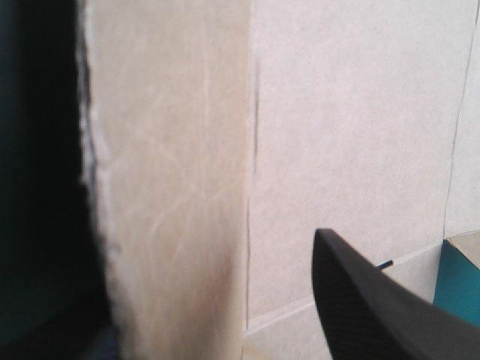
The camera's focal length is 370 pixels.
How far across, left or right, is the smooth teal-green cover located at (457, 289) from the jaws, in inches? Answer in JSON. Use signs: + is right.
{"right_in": 6.3}
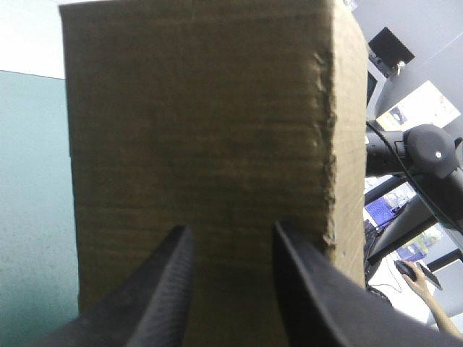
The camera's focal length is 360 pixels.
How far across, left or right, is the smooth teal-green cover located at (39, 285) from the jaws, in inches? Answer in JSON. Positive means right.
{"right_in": -8.2}
